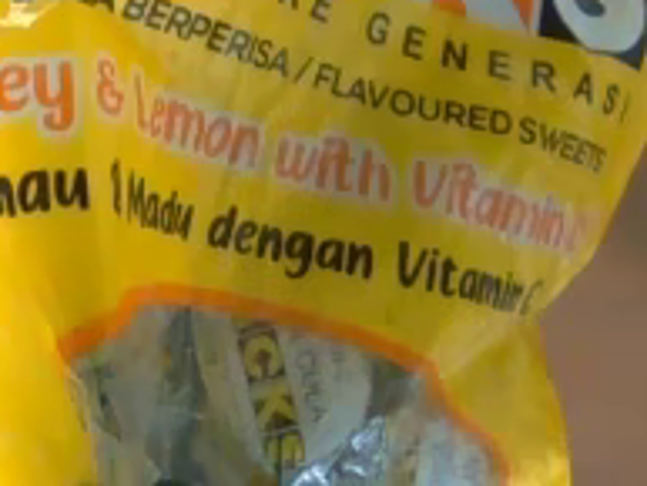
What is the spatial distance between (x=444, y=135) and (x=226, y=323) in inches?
1.16

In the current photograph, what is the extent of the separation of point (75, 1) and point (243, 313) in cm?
3.3

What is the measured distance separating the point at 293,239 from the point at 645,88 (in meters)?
0.043

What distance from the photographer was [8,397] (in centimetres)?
9.3

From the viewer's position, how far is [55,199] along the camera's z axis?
0.096 meters

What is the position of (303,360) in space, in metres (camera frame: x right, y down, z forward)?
(-0.002, 0.011, 0.102)

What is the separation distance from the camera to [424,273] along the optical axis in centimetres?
10.9

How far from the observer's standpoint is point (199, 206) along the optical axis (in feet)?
0.328

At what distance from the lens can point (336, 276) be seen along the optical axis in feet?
0.343

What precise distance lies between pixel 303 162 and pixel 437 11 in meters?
0.021

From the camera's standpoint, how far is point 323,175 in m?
0.105

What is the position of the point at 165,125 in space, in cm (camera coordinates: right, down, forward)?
(-1.5, -1.1, 9.9)

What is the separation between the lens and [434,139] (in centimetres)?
11.0

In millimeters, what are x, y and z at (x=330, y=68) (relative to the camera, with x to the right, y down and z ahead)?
(0, -17, 106)

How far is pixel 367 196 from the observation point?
107mm

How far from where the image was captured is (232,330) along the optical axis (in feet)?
0.326

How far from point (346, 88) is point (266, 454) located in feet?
0.116
